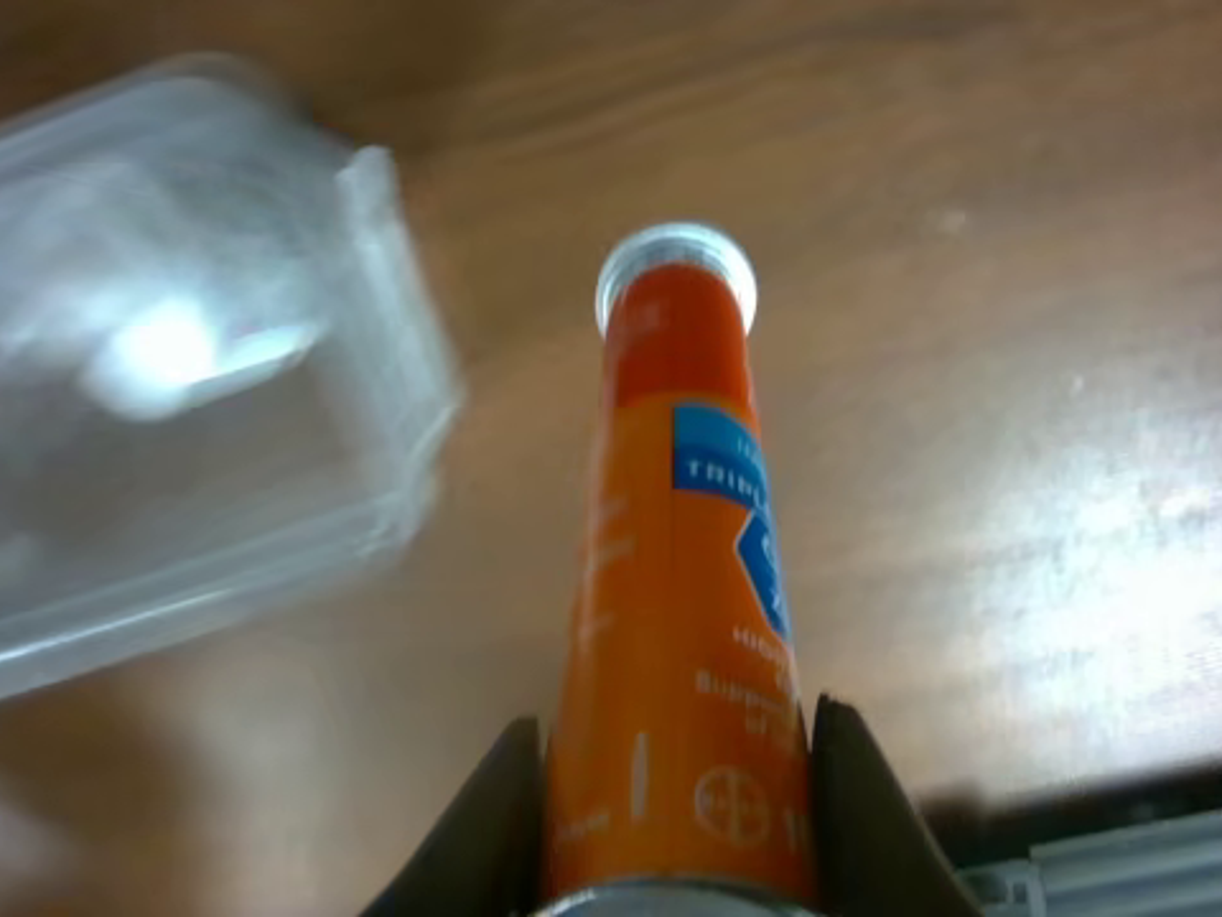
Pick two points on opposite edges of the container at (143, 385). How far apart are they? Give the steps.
Physical size ~ 20.9 cm
Opposite edges: (4, 125), (169, 642)
Apparent size = sqrt((169 - 4)**2 + (642 - 125)**2) = 543 px
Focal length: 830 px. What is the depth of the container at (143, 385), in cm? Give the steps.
Depth = focal length * physical size / apparent size = 830 * 20.9 / 543 = 31.9 cm
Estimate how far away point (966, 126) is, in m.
0.280
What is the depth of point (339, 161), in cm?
29.1
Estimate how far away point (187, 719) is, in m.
0.365
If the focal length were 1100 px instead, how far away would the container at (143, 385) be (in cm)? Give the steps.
Depth = focal length * physical size / apparent size = 1100 * 20.9 / 543 = 42.3 cm
